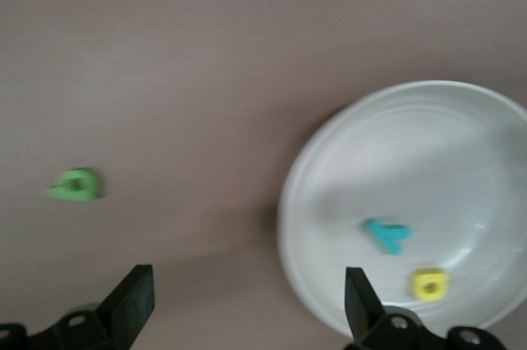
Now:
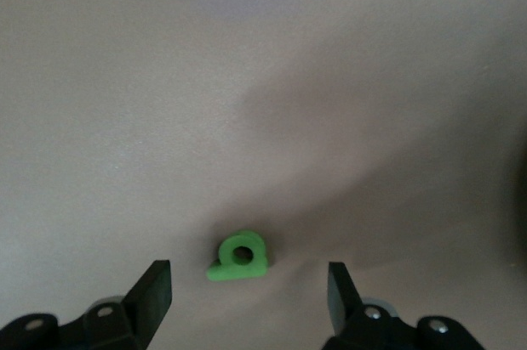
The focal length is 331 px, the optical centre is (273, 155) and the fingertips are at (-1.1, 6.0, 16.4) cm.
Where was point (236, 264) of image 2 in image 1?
[69, 190]
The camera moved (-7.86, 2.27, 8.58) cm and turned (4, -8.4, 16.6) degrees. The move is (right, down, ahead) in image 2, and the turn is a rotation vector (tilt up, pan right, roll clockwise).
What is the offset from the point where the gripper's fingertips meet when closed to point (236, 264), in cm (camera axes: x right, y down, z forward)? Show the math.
Match in image 1: (69, 190)
Lens distortion: small
With the camera's turn undone = (69, 190) rotated by (-4, 8.4, -16.6) degrees = (148, 257)
Disparity in x = 148 - 236 = -88 px
Pixels from centre = 148 - 273 = -125 px
Depth = (focal length * move right - pixels from centre * move ahead) / disparity = (331 * (-7.86) - (-125) * 8.58) / (-88) = (-2601.66 - (-1072.5)) / (-88) = -1529.16 / (-88) = 17.4 cm
Right of the camera = (x - centre x) * depth / focal length = (236 - 273) * 17.4 / 331 = -1.9 cm
Down from the camera = (y - centre y) * depth / focal length = (264 - 155) * 17.4 / 331 = 5.7 cm
Offset = (right, down, depth) - fingertips = (-1.9, 5.7, 17.4) - (-1.1, 6.0, 16.4) = (-0.8, -0.3, 1.0) cm
Would the fingertips close on that exact spot? maybe
